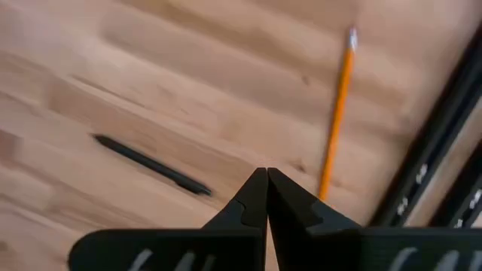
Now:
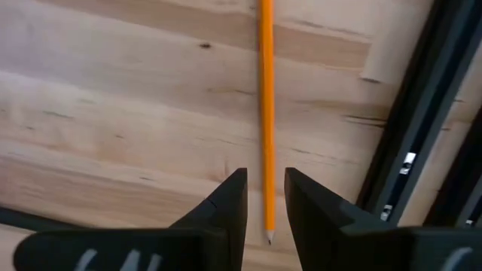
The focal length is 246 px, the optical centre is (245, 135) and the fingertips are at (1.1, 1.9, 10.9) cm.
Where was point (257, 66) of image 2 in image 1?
[332, 100]
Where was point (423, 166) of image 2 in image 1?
[430, 181]
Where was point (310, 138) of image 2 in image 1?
[358, 148]
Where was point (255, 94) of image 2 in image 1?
[328, 116]
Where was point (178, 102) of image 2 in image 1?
[277, 109]
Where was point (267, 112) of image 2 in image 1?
[335, 129]
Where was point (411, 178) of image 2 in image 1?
[421, 187]
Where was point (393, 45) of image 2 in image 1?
[422, 97]
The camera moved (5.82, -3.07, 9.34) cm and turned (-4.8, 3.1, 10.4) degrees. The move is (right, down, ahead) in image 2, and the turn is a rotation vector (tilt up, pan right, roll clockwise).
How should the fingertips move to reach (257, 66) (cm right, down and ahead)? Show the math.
In image 1: (332, 100)
Lens distortion: small
Without the rotation = (332, 100) rotated by (4.8, -3.1, -10.4) degrees = (309, 65)
Shift in x = 309 - 257 = 52 px
Pixels from centre = 309 - 245 = 64 px
Depth = (focal length * move right - pixels from centre * move ahead) / shift = (246 * 5.82 - 64 * 9.34) / 52 = (1431.72 - 597.76) / 52 = 833.96 / 52 = 16.0 cm
Right of the camera = (x - centre x) * depth / focal length = (257 - 245) * 16.0 / 246 = 0.8 cm
Down from the camera = (y - centre y) * depth / focal length = (66 - 135) * 16.0 / 246 = -4.5 cm
From the fingertips = (right, down, depth) - fingertips = (0.8, -4.5, 16.0) - (1.1, 1.9, 10.9) = (-0.3, -6.4, 5.1) cm
Would closing now pinch that exact spot? no
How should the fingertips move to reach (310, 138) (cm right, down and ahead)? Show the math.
In image 1: (358, 148)
Lens distortion: small
Without the rotation = (358, 148) rotated by (4.8, -3.1, -10.4) degrees = (341, 108)
Shift in x = 341 - 310 = 31 px
Pixels from centre = 341 - 245 = 96 px
Depth = (focal length * move right - pixels from centre * move ahead) / shift = (246 * 5.82 - 96 * 9.34) / 31 = (1431.72 - 896.64) / 31 = 535.08 / 31 = 17.3 cm
Right of the camera = (x - centre x) * depth / focal length = (310 - 245) * 17.3 / 246 = 4.6 cm
Down from the camera = (y - centre y) * depth / focal length = (138 - 135) * 17.3 / 246 = 0.2 cm
From the fingertips = (right, down, depth) - fingertips = (4.6, 0.2, 17.3) - (1.1, 1.9, 10.9) = (3.5, -1.7, 6.4) cm
Would closing now pinch that exact spot? no
